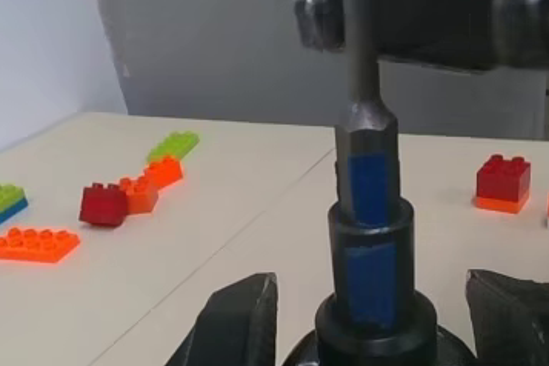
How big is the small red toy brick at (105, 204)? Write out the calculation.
True span ≈ 3.3 cm
Endpoints: (82, 202), (127, 207)
Span in the image = √((127 - 82)² + (207 - 202)²) = 45 px
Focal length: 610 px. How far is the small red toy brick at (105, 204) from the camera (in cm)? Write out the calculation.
Distance = focal length · true span / span in the image = 610 · 3.3 / 45 = 44.7 cm
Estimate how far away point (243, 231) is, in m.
0.432
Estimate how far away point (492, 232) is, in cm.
39.4
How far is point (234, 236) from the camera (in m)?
0.426
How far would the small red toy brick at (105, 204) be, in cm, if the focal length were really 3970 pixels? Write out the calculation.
Distance = focal length · true span / span in the image = 3970 · 3.3 / 45 = 291.1 cm
